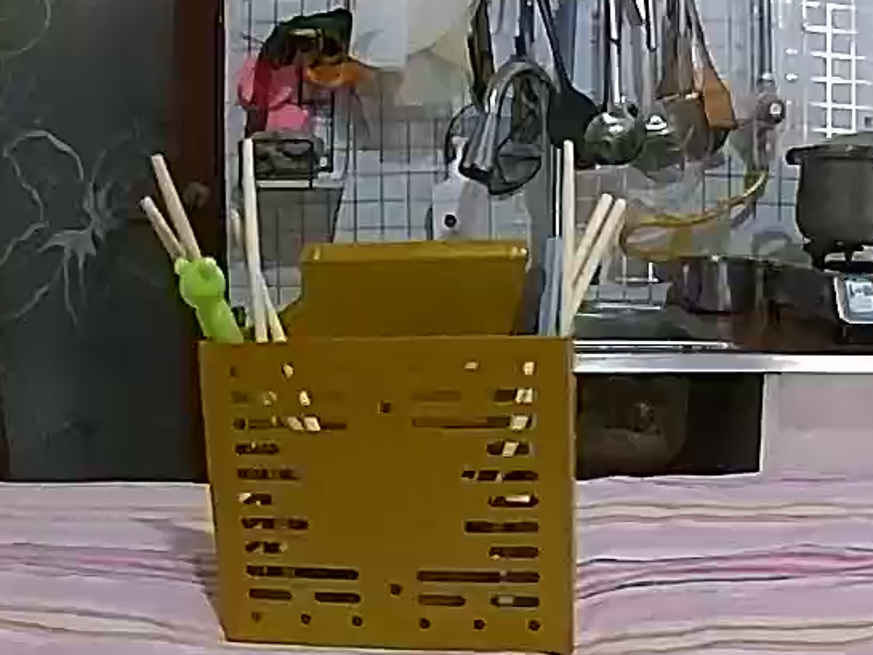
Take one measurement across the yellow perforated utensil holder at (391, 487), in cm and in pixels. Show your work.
True size ≈ 15.2 cm
Opposite edges: (210, 495), (574, 495)
Size in pixels = 574 − 210 = 364 px
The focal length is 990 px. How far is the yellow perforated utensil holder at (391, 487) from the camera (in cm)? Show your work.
Depth = focal length × true size / size in pixels = 990 × 15.2 / 364 = 41.3 cm
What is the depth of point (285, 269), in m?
1.71
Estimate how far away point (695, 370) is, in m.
1.17
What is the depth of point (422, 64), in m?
1.50
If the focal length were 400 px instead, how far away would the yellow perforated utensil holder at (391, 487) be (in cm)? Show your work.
Depth = focal length × true size / size in pixels = 400 × 15.2 / 364 = 16.7 cm
